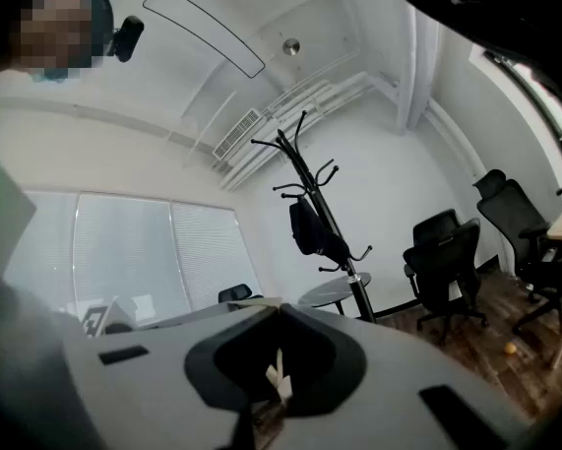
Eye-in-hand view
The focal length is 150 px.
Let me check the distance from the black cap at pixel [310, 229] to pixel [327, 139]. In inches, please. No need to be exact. 84 in
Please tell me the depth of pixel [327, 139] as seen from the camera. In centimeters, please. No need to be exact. 205 cm or so.
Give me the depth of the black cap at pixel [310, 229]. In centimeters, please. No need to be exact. Roughly 50 cm from the viewpoint.
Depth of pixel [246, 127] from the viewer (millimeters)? Its depth is about 1809 mm.
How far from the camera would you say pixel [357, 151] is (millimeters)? Depth: 1805 mm.
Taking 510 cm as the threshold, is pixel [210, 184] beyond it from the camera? Nope.
